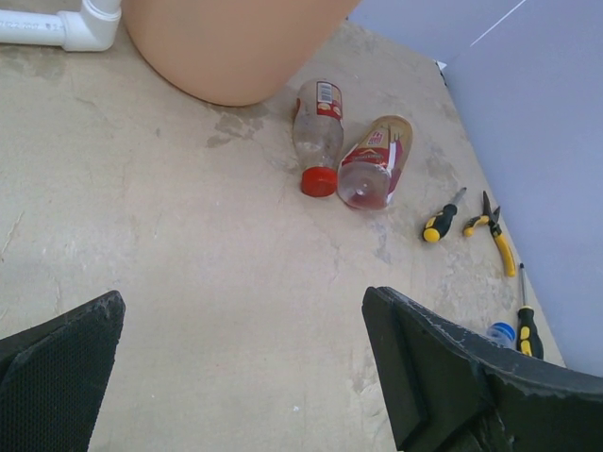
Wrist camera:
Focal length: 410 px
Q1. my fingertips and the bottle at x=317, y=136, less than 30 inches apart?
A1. Yes.

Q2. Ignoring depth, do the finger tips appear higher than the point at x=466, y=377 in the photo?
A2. Yes.

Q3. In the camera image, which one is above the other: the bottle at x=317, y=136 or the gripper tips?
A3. The bottle at x=317, y=136.

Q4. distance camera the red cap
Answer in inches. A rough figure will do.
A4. Roughly 18 inches.

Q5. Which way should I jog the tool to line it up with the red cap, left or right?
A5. Right.

